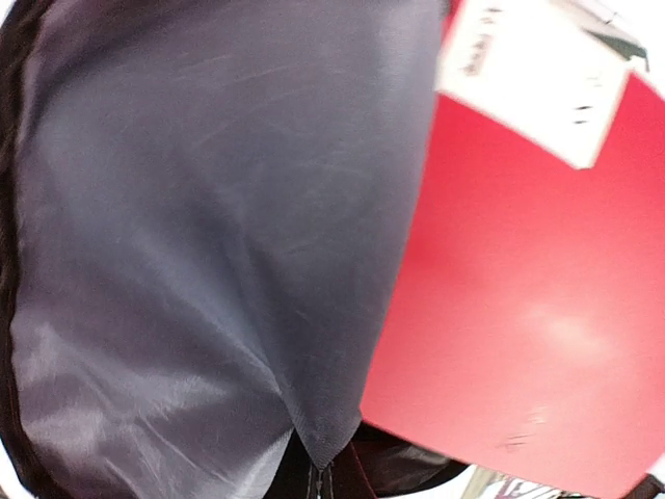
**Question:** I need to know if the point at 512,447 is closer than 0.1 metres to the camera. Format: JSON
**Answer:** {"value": false}

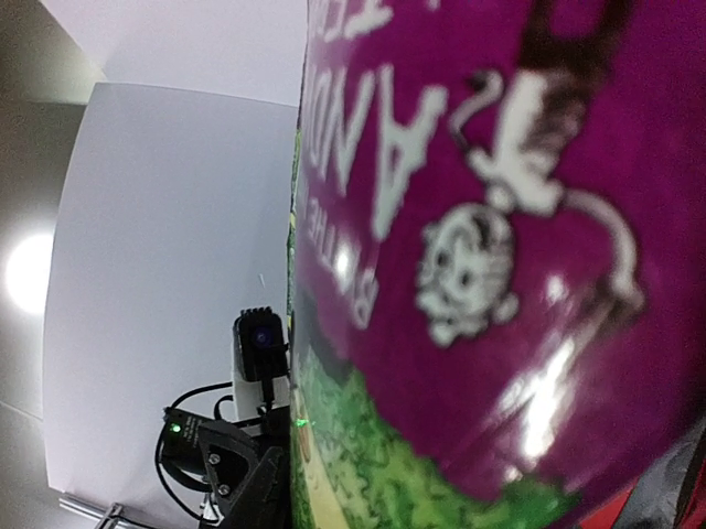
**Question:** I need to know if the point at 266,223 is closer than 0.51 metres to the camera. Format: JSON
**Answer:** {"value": false}

